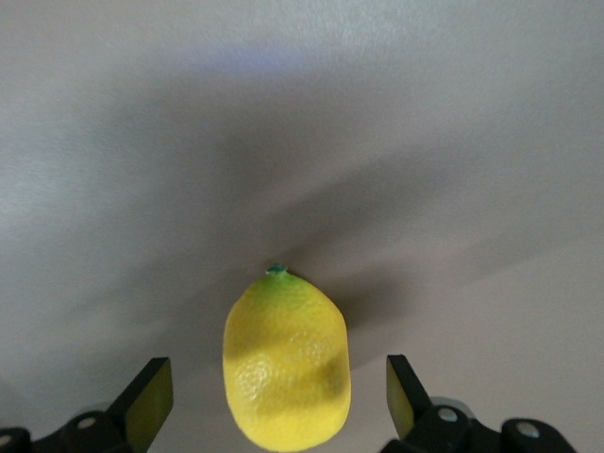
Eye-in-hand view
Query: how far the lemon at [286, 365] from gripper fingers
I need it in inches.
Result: Approximately 0.5 in.
